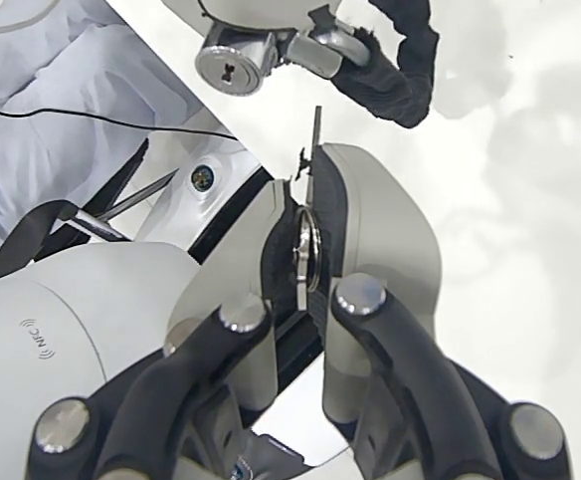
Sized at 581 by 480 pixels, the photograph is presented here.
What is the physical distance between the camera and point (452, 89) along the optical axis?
1.253 ft

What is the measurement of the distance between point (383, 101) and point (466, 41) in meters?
0.27

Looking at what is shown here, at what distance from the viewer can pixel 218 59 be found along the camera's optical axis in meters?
0.12

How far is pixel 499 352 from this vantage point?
1.358 feet

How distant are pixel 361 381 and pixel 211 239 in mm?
825

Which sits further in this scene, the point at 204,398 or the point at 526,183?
the point at 526,183

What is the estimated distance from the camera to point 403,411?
0.07 m

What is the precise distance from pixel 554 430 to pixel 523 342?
368 millimetres

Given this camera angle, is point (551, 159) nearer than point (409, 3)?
No

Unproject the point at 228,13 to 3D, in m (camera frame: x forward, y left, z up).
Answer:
(0.106, 0.015, 0.052)

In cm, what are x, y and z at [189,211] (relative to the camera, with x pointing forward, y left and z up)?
(89.8, 19.1, 5.3)

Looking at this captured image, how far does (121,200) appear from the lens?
998 mm

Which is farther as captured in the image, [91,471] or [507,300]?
[507,300]

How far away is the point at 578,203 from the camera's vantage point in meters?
0.35

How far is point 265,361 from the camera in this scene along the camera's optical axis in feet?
0.29

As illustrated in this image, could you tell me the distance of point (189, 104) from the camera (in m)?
0.82

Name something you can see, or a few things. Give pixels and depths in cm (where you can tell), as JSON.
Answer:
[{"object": "key", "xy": [313, 133]}, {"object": "keyhole", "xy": [227, 71], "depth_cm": 11.8}]

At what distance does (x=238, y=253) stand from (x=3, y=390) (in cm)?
32.7
